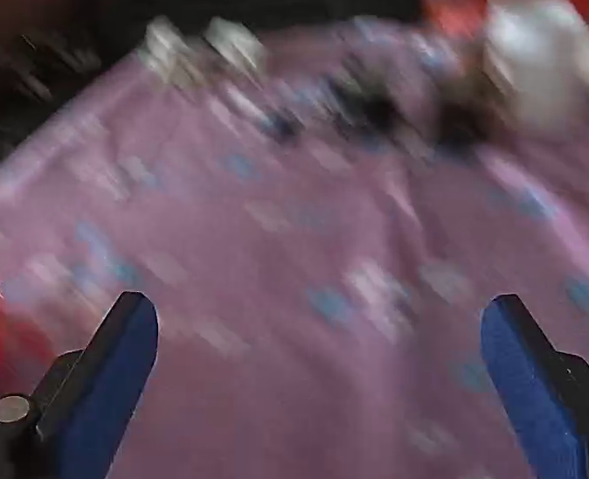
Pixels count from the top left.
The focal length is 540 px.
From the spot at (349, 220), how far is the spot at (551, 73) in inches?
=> 9.0
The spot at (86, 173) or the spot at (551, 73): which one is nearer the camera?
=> spot at (551, 73)
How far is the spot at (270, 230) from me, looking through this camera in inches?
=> 16.1
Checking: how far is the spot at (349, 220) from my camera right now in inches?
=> 15.9
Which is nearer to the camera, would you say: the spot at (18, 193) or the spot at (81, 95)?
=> spot at (18, 193)
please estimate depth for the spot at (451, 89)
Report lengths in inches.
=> 17.2
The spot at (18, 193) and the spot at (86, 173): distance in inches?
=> 3.0
